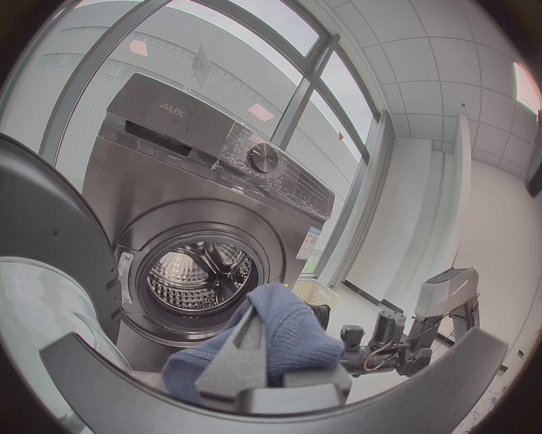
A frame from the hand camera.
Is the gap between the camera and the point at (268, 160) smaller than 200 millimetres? No.
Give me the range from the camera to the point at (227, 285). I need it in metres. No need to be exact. Around 0.58 metres.
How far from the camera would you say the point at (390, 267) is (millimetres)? Around 1798 millimetres.
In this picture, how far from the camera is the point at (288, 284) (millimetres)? Around 458 millimetres.
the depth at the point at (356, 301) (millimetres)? Around 1727 millimetres.
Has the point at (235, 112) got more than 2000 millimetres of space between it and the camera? No.
